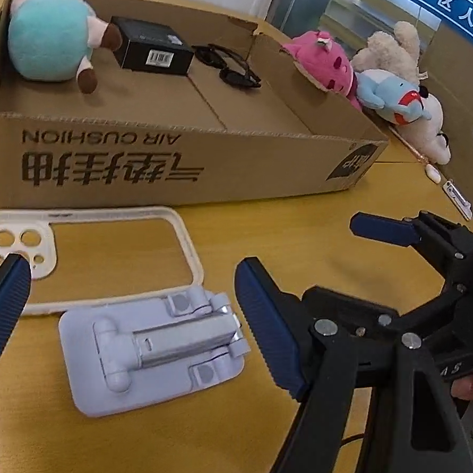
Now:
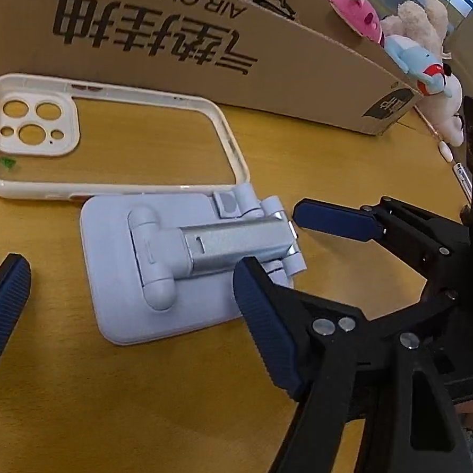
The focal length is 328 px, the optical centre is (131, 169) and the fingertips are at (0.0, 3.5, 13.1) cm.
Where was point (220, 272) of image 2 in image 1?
[169, 362]
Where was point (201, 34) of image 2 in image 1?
[146, 161]
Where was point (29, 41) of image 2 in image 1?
[6, 187]
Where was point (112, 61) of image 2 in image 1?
[77, 193]
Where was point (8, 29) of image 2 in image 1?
out of view
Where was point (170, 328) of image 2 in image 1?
[128, 405]
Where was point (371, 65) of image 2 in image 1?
[321, 139]
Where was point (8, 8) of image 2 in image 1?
out of view
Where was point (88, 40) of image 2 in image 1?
[53, 181]
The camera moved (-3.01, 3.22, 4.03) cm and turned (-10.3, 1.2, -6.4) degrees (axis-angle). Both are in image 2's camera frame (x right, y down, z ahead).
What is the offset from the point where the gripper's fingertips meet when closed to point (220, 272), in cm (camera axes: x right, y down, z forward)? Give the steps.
Same point in image 1: (169, 362)
Lens distortion: large, but it has little effect on this depth
Corrected for the turn = (169, 362) rotated by (10.3, -1.2, 6.4) degrees = (142, 292)
Shift in x = 142 − 220 = -78 px
Pixels from centre = 142 − 131 = 11 px
Depth = (focal length × move right − pixels from centre × move ahead) / shift = (328 × (-3.01) − 11 × 4.03) / (-78) = (-987.28 − 44.33) / (-78) = -1031.61 / (-78) = 13.2 cm
Right of the camera ≈ 3.8 cm
Down from the camera ≈ 4.4 cm
Offset = (right, down, depth) − fingertips = (3.8, 4.4, 13.2) − (0.0, 3.5, 13.1) = (3.8, 0.9, 0.1) cm
If I closed now, would that point be between the fingertips? maybe
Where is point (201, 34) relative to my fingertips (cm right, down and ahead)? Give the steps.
Same point in image 1: (146, 161)
Lens distortion: too large to triangulate
Depth ≈ 16.4 cm
Right of the camera ≈ 3.8 cm
Down from the camera ≈ -7.3 cm
Offset = (right, down, depth) − fingertips = (3.8, -7.3, 16.4) − (0.0, 3.5, 13.1) = (3.8, -10.8, 3.3) cm
If I closed now, would that point be between the fingertips? no
